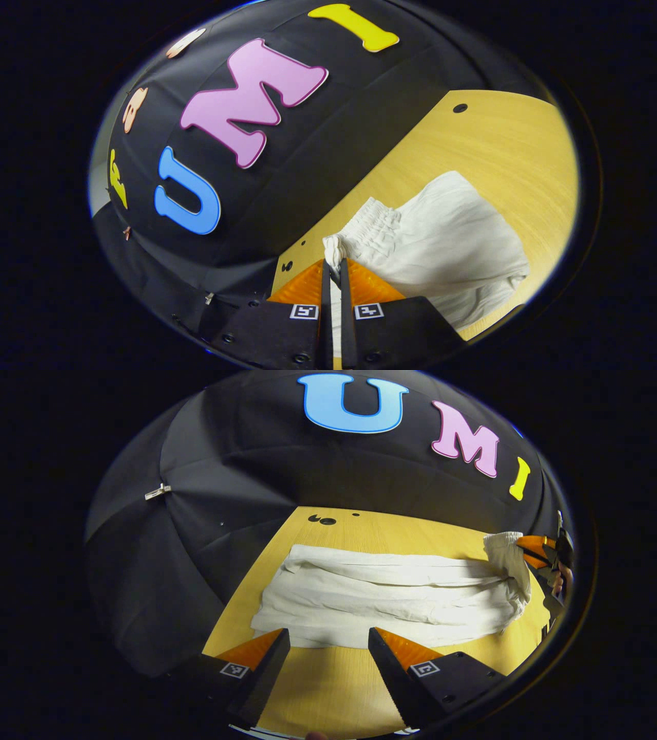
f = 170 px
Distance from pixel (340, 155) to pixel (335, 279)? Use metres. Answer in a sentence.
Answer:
Measured in 3D, the distance from pixel (335, 279) to pixel (340, 155) is 0.427 metres.
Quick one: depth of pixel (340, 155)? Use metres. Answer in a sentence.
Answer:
Seen from the camera, pixel (340, 155) lies at a depth of 0.493 metres.
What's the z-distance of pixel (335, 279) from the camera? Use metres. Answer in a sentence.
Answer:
From the viewpoint of this photo, pixel (335, 279) is 0.119 metres away.
